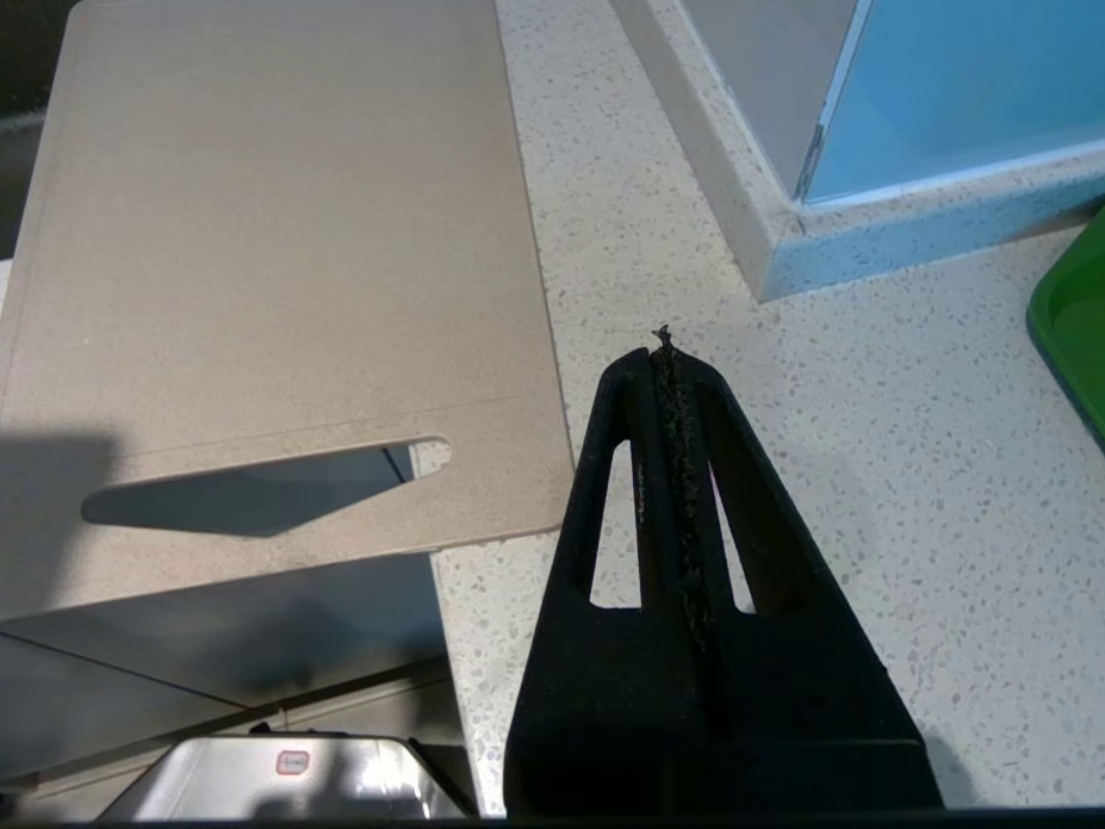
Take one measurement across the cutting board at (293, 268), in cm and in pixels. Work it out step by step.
Real size ≈ 24.4 cm
Edge pixels: (3, 316), (531, 230)
Size in the image = √((531 - 3)² + (316 - 230)²) = 535 px
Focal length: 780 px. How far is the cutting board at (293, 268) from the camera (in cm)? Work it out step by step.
Depth = focal length · real size / size in the image = 780 · 24.4 / 535 = 35.6 cm
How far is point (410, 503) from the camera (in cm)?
30.5
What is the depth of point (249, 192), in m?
0.385
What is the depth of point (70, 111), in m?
0.419
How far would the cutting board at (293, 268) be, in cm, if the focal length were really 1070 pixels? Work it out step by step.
Depth = focal length · real size / size in the image = 1070 · 24.4 / 535 = 48.8 cm
